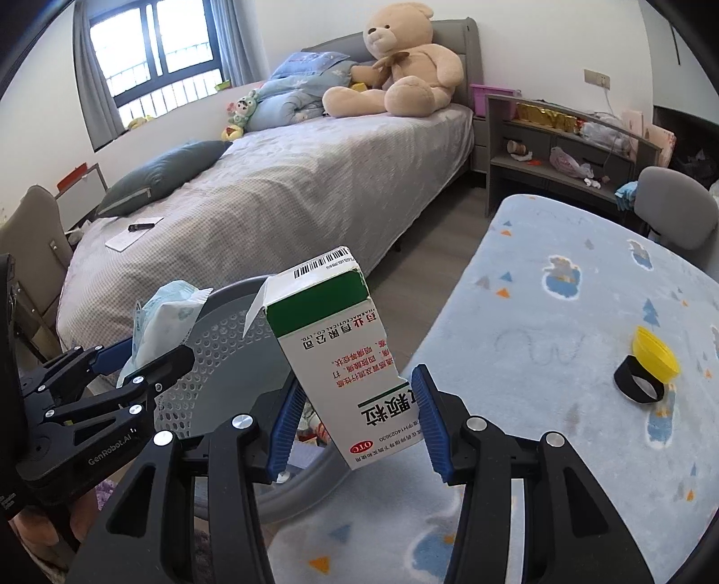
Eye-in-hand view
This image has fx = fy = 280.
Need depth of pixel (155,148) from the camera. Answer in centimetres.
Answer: 118.7 cm from the camera.
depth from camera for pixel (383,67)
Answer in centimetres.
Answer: Roughly 109.1 cm.
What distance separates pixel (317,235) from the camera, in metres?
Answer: Depth: 0.636 m.
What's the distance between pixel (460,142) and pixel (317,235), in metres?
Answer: Looks like 0.980 m.
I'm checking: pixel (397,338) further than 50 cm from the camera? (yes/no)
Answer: Yes.
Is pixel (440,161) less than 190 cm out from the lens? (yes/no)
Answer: Yes.
